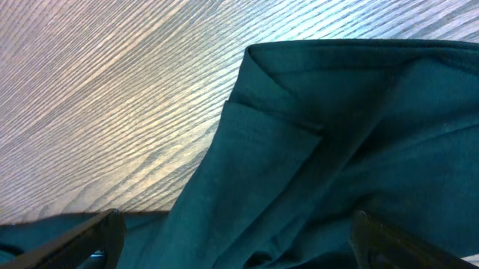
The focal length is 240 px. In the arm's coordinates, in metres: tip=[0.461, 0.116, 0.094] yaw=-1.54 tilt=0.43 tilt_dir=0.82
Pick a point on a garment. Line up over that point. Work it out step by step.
Garment: pixel (346, 137)
Spot straight below the gripper: (275, 165)
Gap right in the image ≈ 0.048 m
Gap up in the image ≈ 0.024 m
Image right, in the arm's axes = (cos(yaw), sin(yaw)) = (cos(-1.54), sin(-1.54)) = (0.031, -1.000)
Image up, in the arm's axes = (-sin(yaw), cos(yaw)) = (1.000, 0.031)
Move = gap right × image right + gap up × image up = 0.048 × (0.031, -1.000) + 0.024 × (1.000, 0.031) = (0.025, -0.047) m
Goal = tip + move = (0.461, 0.116) + (0.025, -0.047) = (0.486, 0.069) m
Distance to move = √(0.025² + (-0.047)²) = 0.053 m
Lined up before moving (within 0.02 m)? 0.053 ≥ 0.02, so no
